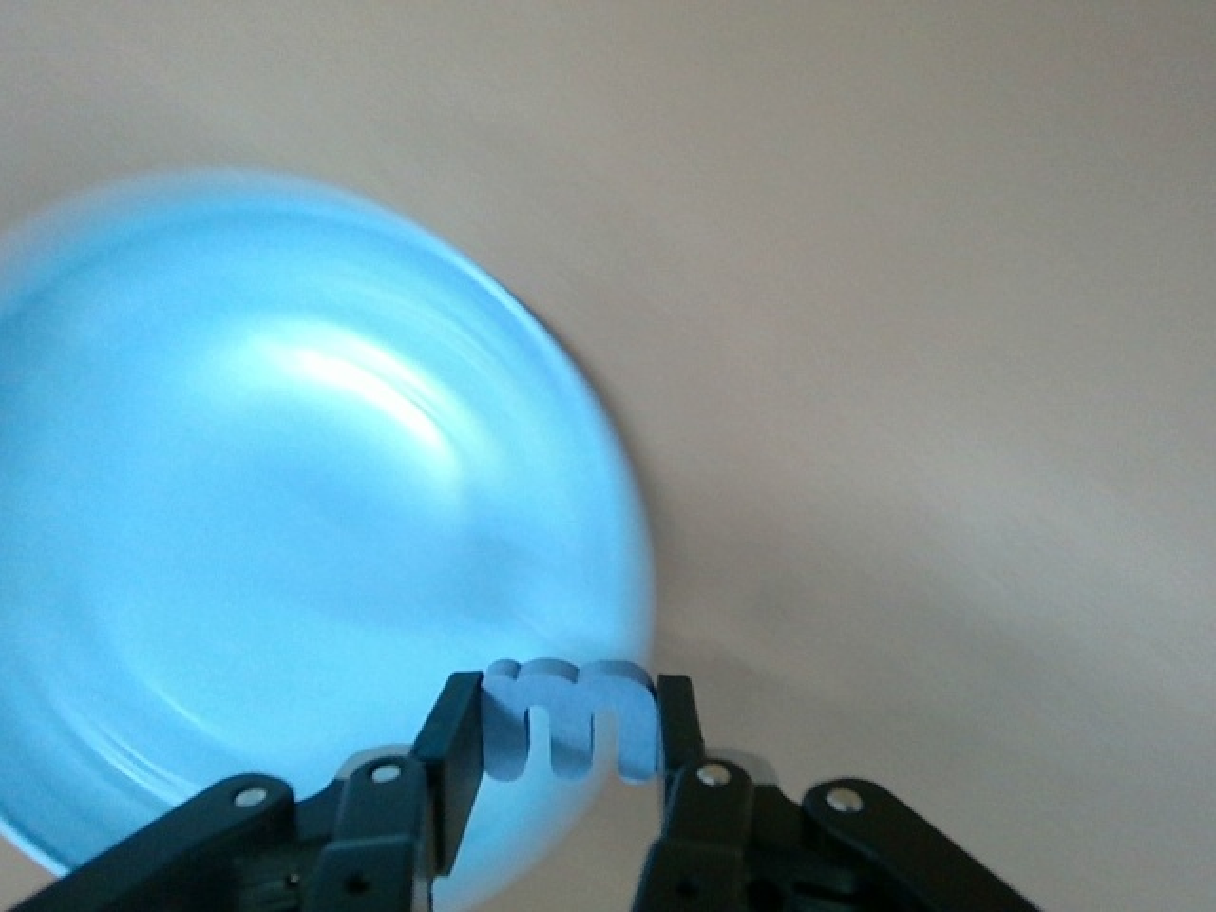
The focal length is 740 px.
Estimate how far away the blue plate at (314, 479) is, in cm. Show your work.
Physical size ≈ 17.0 cm
Edge pixels: (170, 177), (349, 755)
Size in pixels = sqrt((349 - 170)^2 + (755 - 177)^2) = 605 px
Depth = focal length * physical size / size in pixels = 740 * 17.0 / 605 = 20.8 cm
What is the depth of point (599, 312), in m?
0.21
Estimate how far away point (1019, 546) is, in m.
0.21
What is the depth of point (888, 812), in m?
0.11
